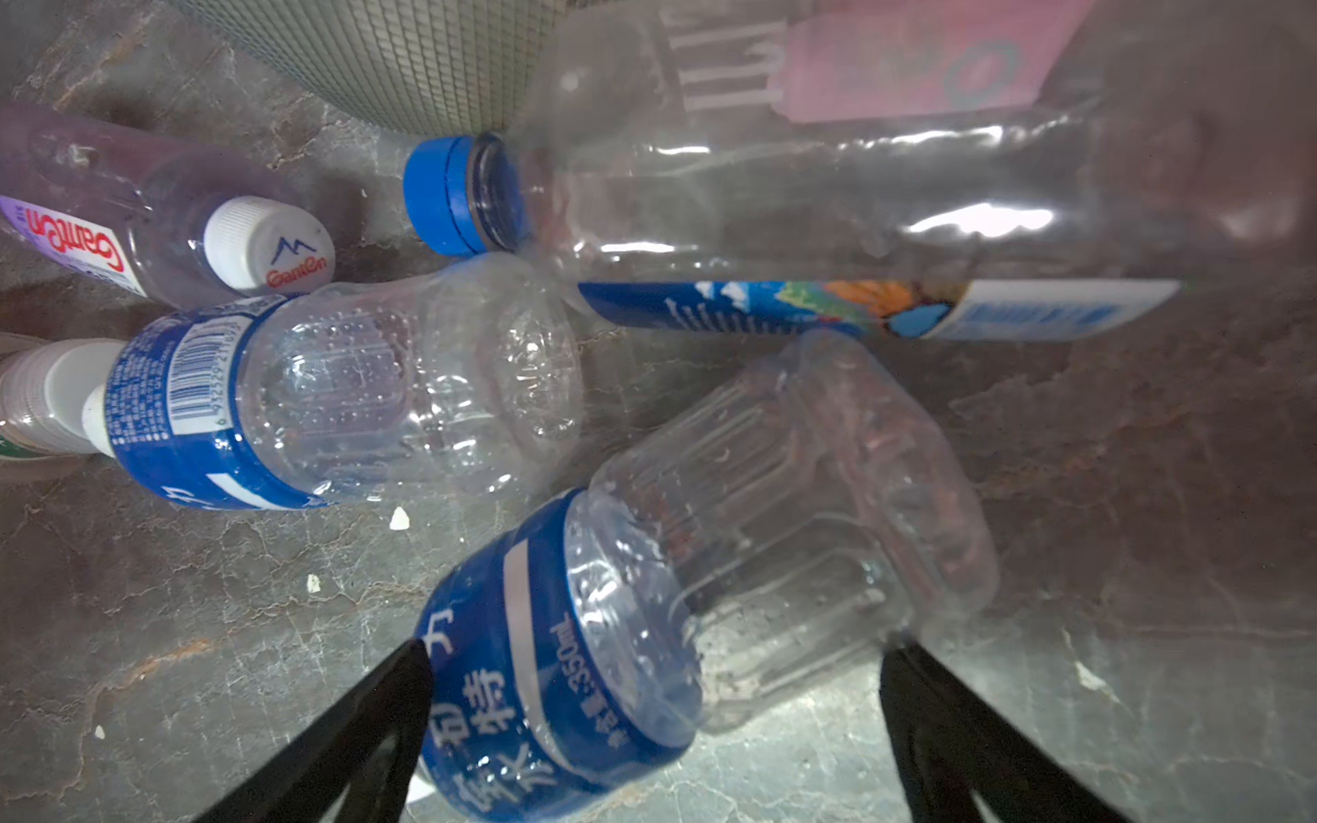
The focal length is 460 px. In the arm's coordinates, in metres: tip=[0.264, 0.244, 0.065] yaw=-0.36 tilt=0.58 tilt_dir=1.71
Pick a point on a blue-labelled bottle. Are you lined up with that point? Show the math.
Blue-labelled bottle: at (779, 535)
Going straight down, the gripper lands at: (645, 664)
Error right in the image ~ 0.026 m
Error up in the image ~ 0.027 m
Image right, in the arm's axes = (cos(yaw), sin(yaw)) = (cos(-0.36), sin(-0.36)) = (0.936, -0.352)
Image up, in the arm's axes = (-sin(yaw), cos(yaw)) = (0.352, 0.936)
Move = error right * image right + error up * image up = 0.026 * (0.936, -0.352) + 0.027 * (0.352, 0.936) = (0.034, 0.016) m
New position = tip + move = (0.264, 0.244) + (0.034, 0.016) = (0.298, 0.260) m
Distance to move = sqrt(0.034**2 + 0.016**2) = 0.038 m
Lined up (within 0.02 m)? 0.038 >= 0.02, so no
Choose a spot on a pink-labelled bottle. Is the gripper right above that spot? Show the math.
Pink-labelled bottle: at (171, 218)
Going straight down, the gripper lands at: (645, 664)
Error right in the image ~ -0.154 m
Error up in the image ~ 0.105 m
Image right, in the arm's axes = (cos(yaw), sin(yaw)) = (cos(-0.36), sin(-0.36)) = (0.936, -0.352)
Image up, in the arm's axes = (-sin(yaw), cos(yaw)) = (0.352, 0.936)
Move = error right * image right + error up * image up = -0.154 * (0.936, -0.352) + 0.105 * (0.352, 0.936) = (-0.107, 0.152) m
New position = tip + move = (0.264, 0.244) + (-0.107, 0.152) = (0.157, 0.396) m
Distance to move = sqrt((-0.107)**2 + 0.152**2) = 0.186 m
Lined up (within 0.02 m)? 0.186 >= 0.02, so no
